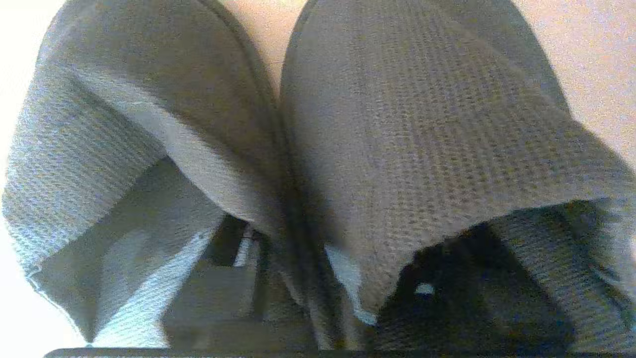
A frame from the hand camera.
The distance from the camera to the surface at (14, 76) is 15 centimetres.
